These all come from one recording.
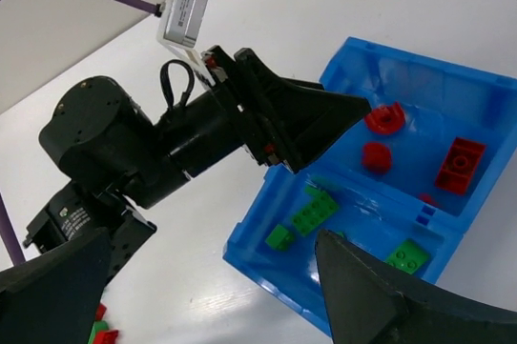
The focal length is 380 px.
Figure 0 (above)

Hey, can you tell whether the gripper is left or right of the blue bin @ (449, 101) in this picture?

Left

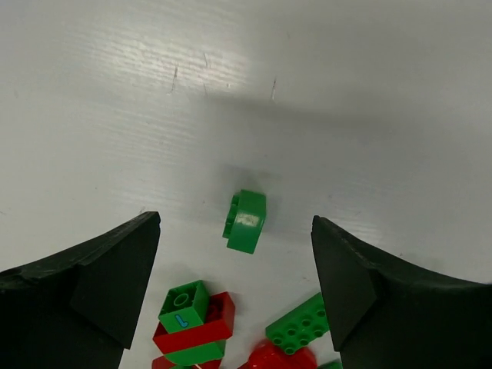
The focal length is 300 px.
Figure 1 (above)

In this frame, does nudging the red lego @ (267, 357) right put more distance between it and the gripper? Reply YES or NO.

YES

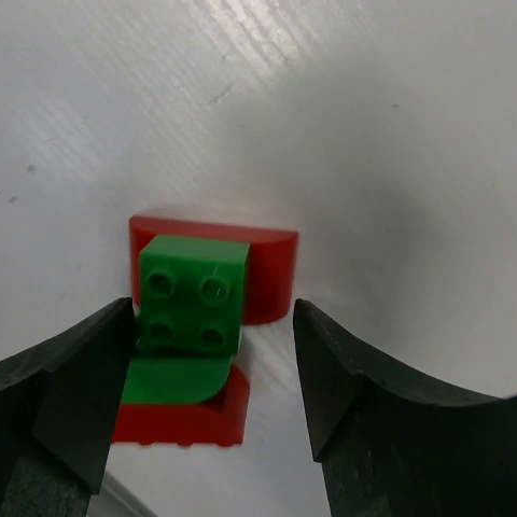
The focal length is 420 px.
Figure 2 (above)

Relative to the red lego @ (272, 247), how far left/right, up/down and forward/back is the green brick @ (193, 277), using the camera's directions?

Left 2.5 cm, down 0.9 cm, back 1.5 cm

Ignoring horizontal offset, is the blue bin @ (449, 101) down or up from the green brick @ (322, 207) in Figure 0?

Up

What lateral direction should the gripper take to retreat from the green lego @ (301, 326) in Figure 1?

Left

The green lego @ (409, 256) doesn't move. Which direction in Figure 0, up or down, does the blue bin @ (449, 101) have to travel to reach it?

Down

